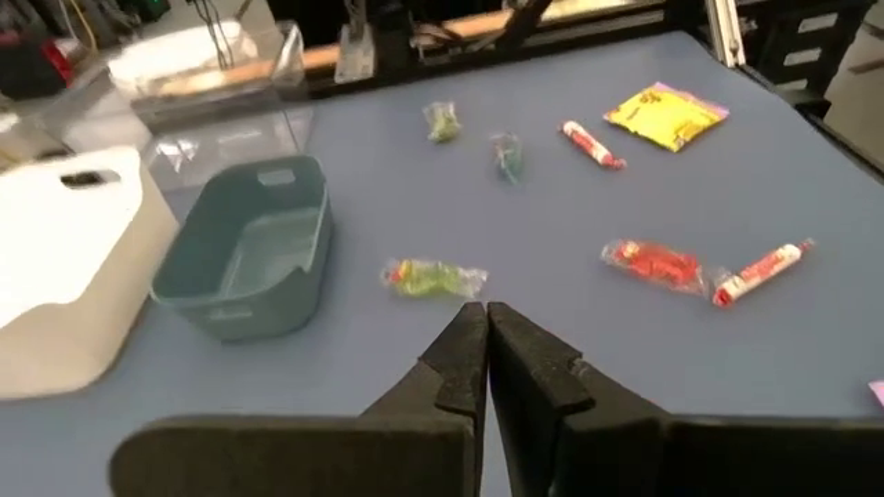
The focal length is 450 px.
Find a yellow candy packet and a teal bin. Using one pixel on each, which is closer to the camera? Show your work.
Yellow candy packet: pixel (665, 115), depth: about 42.6 cm
Teal bin: pixel (238, 280), depth: about 36.6 cm
Compare the depths: 36.6 < 42.6
Closer to the camera: teal bin
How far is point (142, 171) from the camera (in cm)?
38.2
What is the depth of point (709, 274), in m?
0.298
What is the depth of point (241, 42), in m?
0.520
